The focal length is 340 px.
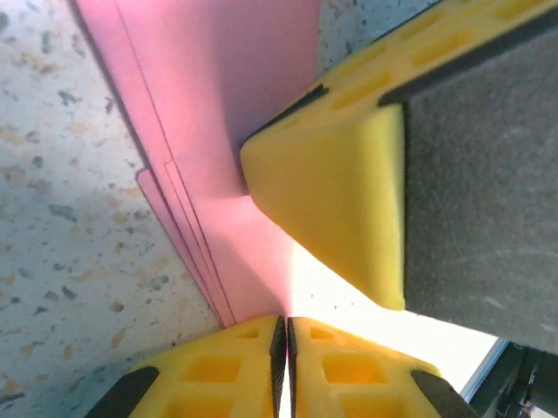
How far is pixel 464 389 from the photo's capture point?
0.736 feet

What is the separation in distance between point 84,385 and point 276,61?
3.00 inches

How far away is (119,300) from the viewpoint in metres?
0.065

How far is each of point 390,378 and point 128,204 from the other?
5.7 centimetres

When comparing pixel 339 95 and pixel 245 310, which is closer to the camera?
pixel 339 95

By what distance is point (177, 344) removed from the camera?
0.246 ft

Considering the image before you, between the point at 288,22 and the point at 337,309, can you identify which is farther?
the point at 337,309

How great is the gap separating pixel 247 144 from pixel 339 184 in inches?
1.07

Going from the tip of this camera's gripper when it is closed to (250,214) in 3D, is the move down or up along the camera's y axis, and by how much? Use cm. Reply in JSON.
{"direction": "up", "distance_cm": 3.3}

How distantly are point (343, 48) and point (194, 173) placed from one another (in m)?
0.051

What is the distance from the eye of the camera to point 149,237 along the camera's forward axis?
0.066 m

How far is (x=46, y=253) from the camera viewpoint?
0.055 meters

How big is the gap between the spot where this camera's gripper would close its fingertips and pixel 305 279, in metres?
0.016

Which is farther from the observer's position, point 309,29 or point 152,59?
point 309,29

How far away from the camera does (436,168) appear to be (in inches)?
1.57

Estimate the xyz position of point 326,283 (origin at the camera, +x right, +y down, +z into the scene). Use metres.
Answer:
(0.014, 0.023, 0.103)

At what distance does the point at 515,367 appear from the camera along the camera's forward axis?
0.259m

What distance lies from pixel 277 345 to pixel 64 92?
0.064 m

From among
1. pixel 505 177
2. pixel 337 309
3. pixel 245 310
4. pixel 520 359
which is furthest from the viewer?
pixel 520 359

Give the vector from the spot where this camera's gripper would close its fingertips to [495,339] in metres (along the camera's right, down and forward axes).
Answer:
(0.152, 0.058, 0.144)

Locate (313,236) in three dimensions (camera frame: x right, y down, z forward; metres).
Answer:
(0.006, 0.005, 0.061)

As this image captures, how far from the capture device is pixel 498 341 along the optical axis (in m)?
0.250

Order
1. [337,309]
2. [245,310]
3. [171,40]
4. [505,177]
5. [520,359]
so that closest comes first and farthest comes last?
[505,177] → [171,40] → [245,310] → [337,309] → [520,359]

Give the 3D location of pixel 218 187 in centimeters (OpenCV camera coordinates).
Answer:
(-1.3, -0.4, 7.2)

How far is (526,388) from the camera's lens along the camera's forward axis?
261 mm

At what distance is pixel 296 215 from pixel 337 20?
0.053 meters

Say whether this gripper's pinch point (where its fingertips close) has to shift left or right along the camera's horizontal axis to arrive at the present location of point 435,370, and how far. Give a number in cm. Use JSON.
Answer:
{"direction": "right", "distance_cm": 2.8}
